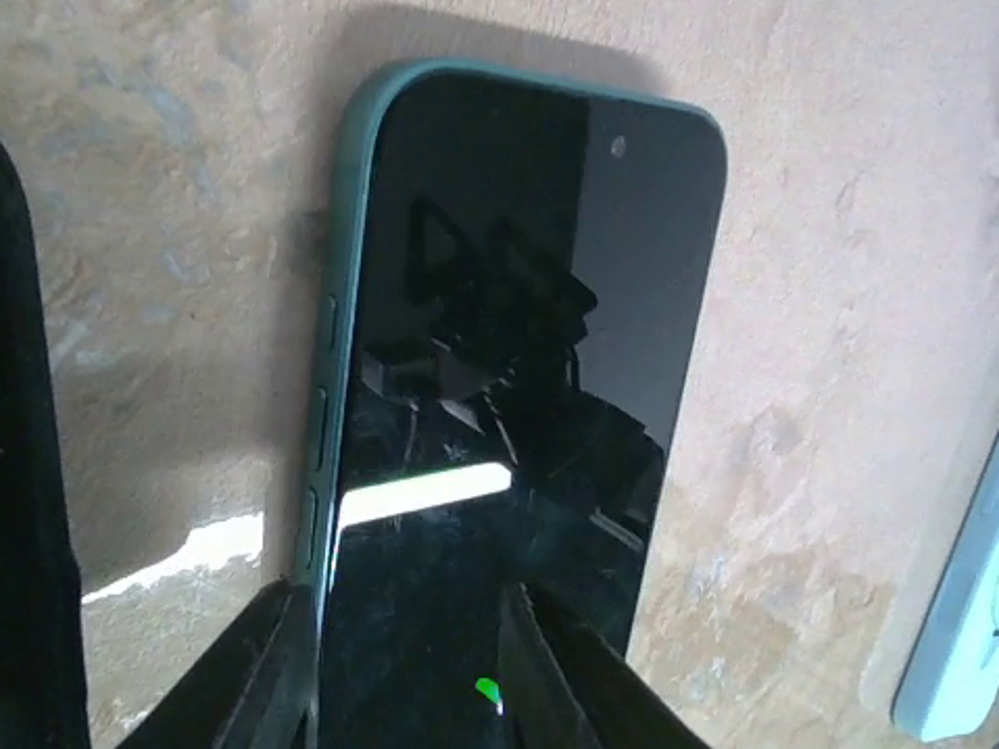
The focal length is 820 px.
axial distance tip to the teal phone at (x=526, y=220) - 0.039 meters
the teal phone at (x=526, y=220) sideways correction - right 0.016 meters
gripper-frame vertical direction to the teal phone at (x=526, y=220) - up
